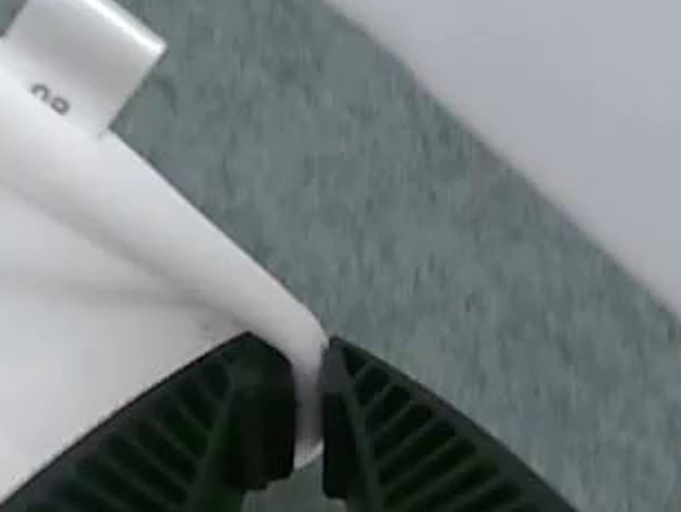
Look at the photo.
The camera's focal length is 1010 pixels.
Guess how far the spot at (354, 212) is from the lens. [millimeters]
approx. 422 millimeters

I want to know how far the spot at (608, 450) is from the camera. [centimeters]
approx. 46.6 centimeters

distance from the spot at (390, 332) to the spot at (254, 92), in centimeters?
approx. 11.3 centimeters

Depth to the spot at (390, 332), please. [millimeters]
approx. 413 millimeters

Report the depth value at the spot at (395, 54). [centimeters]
approx. 46.5 centimeters

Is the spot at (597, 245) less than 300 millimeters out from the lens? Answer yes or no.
no

